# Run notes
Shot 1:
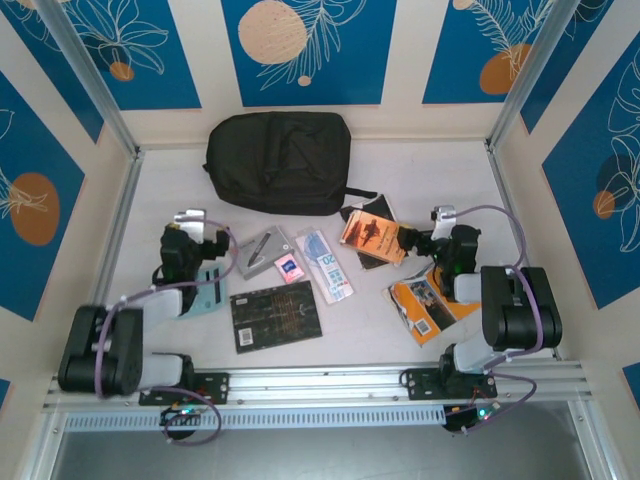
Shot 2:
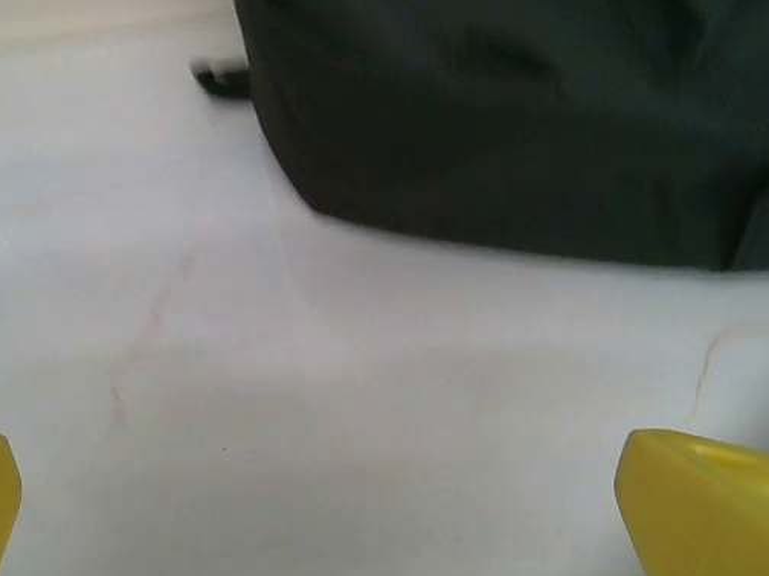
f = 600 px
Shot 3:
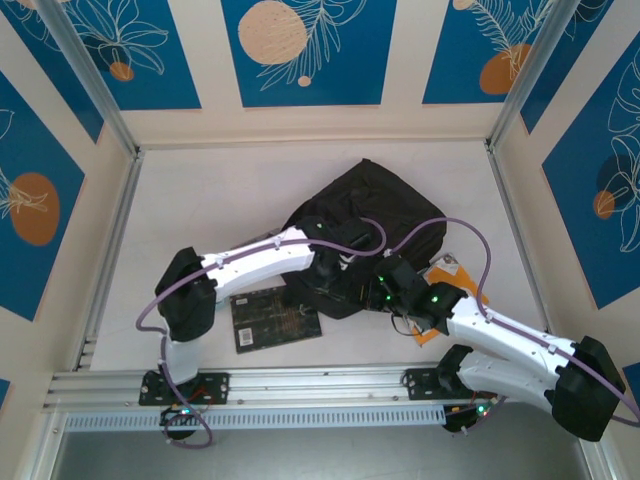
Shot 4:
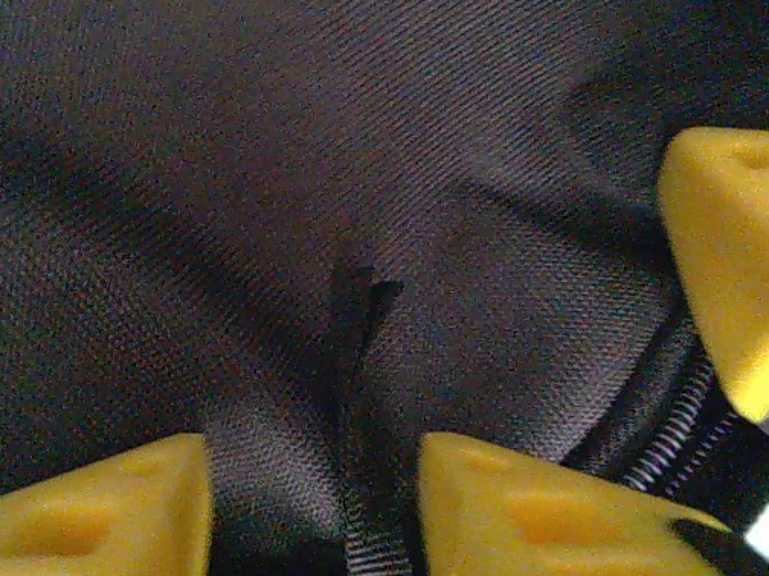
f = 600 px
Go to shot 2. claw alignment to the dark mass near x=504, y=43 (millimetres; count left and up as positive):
(-66, 40)
